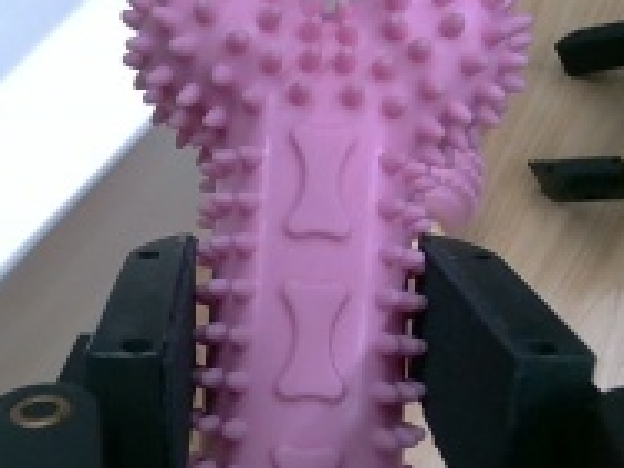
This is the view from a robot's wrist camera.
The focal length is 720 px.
Question: Find the distance between the pink spiky bone toy near 313,287 and the point at 14,340. Use cm.
Answer: 11.6

Question: Report the point-to-point distance between the point at 595,439 and the point at 267,376. Use cm.
Answer: 3.7

Question: I'd like to know the distance between the point at 31,370 and the point at 117,64. Use cm.
Answer: 18.1

Question: How far does the pink spiky bone toy near 313,287 lie from the point of view of this shot, in cm?
Answer: 9.1

Question: Depth reading at the point at 267,376, in cm?
Answer: 8.8

Question: Please determine how far apart the point at 575,459 and the point at 423,157 are. Use cm.
Answer: 4.3

Question: Check which of the point at 575,459 and the point at 117,64 is farther from the camera.
Answer: point at 117,64

Question: From where this photo was taken, how far away is the point at 423,157, in cm?
Answer: 10.0

